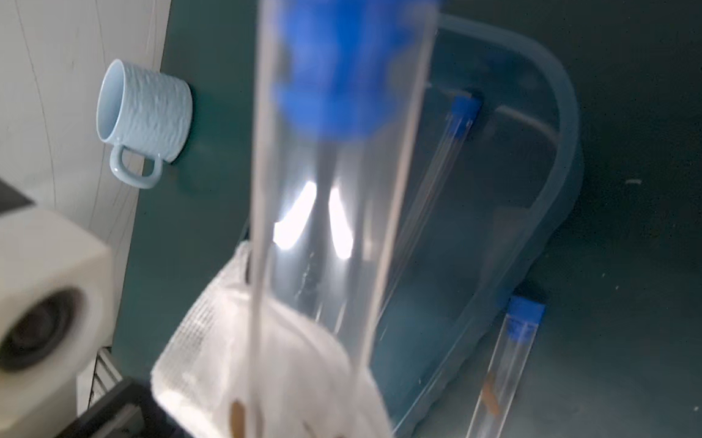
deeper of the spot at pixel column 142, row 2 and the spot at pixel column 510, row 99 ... The spot at pixel column 142, row 2
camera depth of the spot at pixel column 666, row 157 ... 21.8 cm
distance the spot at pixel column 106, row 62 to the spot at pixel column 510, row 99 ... 53.1 cm
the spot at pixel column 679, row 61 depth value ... 22.4 cm
